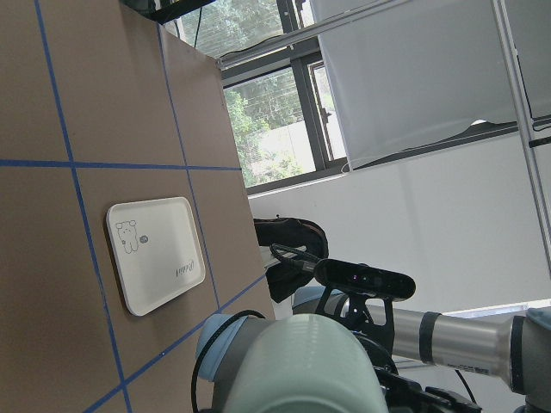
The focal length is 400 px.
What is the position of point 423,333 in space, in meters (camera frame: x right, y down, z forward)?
(0.237, 0.201, 0.641)

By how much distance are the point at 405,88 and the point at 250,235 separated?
152.9 cm

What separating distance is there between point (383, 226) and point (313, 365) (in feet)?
8.057

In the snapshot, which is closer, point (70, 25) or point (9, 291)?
point (9, 291)

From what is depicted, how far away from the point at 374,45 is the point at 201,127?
1625mm

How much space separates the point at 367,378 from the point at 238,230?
1.175m

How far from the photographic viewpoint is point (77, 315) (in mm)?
641

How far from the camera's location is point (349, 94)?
2.484 metres

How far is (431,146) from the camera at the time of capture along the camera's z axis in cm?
238.3

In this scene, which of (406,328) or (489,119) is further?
(489,119)

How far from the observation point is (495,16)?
44.70 inches

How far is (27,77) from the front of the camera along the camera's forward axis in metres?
0.644

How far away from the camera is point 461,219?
236.8 centimetres

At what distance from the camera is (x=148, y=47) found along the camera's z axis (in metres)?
1.018

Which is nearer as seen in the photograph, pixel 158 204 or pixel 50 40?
pixel 50 40

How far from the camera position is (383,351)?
33.8 cm

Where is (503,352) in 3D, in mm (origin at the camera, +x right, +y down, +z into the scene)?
(333, 211, 583)
